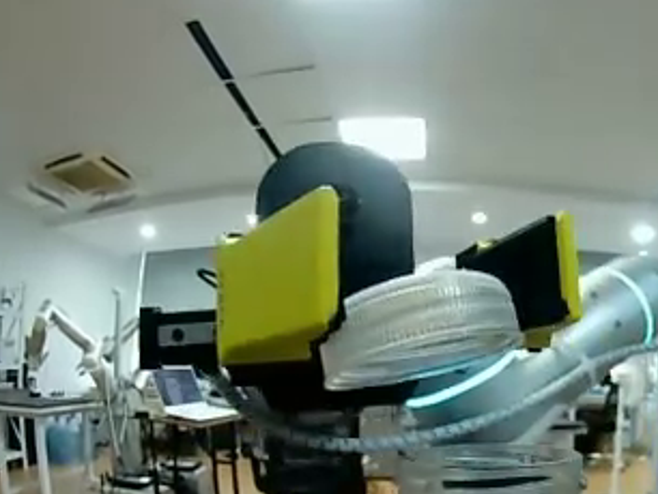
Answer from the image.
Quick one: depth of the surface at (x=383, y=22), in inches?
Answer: 72.1
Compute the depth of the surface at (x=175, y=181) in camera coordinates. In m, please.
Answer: 3.454
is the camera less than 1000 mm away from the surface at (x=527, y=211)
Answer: no
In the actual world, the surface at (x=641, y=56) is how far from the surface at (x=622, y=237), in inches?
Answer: 97.7
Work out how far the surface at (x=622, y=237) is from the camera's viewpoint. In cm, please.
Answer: 358.2
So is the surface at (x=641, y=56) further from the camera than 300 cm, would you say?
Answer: no
